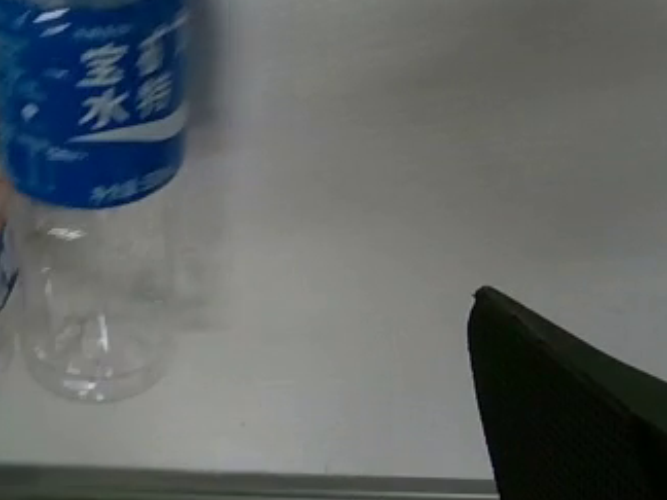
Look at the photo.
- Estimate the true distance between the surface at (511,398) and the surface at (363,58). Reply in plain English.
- Taking depth into account, the surface at (511,398) and the surface at (363,58) are 15.9 centimeters apart.
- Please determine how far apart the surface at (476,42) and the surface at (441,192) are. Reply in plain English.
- In the real scene, the surface at (476,42) and the surface at (441,192) are separated by 5.8 centimeters, point to point.
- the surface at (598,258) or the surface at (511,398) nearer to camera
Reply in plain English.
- Of the surface at (598,258) and the surface at (511,398), the shallower in depth is the surface at (511,398).
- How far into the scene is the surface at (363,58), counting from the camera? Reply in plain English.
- Seen from the camera, the surface at (363,58) lies at a depth of 26.1 centimeters.
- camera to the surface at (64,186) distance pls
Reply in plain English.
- The z-distance from the camera to the surface at (64,186) is 23.6 centimeters.
